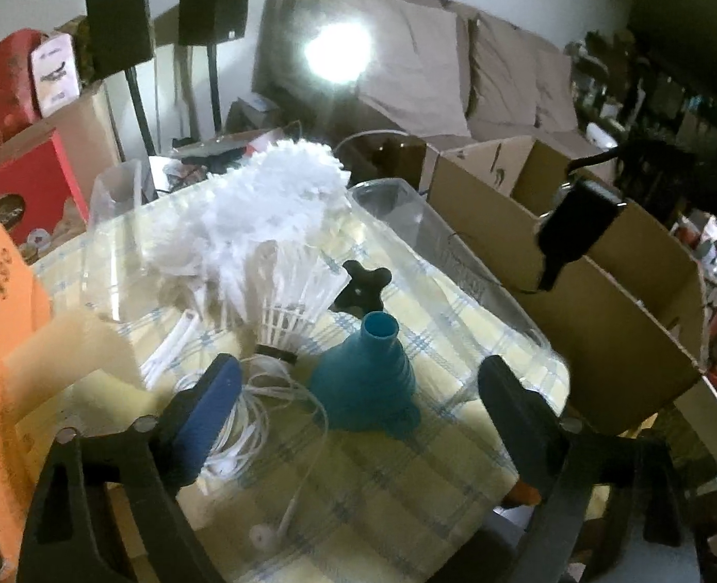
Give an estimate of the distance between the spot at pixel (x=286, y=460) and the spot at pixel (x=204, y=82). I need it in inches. 41.9 inches.
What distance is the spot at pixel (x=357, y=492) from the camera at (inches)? 5.9 inches.
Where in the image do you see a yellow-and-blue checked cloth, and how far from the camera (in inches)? (x=387, y=480), 6.1 inches
